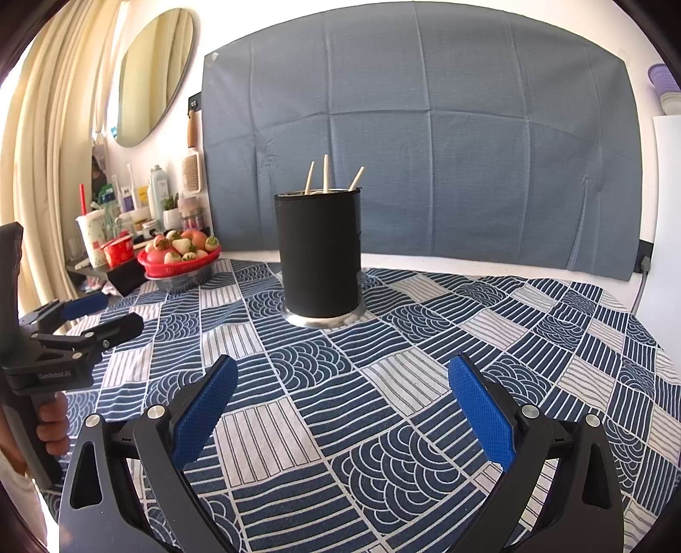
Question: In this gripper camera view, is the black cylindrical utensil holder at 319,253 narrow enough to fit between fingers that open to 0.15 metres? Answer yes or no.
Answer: Yes.

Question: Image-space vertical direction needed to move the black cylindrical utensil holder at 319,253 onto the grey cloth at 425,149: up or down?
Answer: Up.

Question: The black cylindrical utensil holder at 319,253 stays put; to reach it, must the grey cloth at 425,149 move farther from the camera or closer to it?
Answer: Closer.

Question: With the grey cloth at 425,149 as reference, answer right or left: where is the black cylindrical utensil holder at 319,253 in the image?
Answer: Left.

